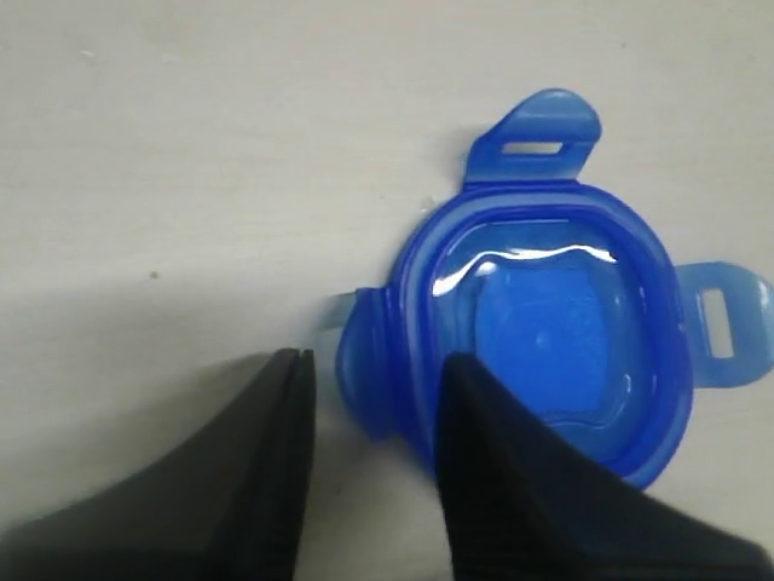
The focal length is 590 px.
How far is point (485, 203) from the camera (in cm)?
15.0
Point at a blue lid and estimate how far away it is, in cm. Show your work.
Pixel: (536, 275)
Edges: (429, 217), (667, 460)
Size in the image = √((667 − 429)² + (460 − 217)²) = 340 px
Physical size ≈ 8.6 cm
Depth = focal length × physical size / size in the image = 590 × 8.6 / 340 = 14.9 cm
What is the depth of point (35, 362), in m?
0.123
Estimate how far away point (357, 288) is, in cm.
14.3
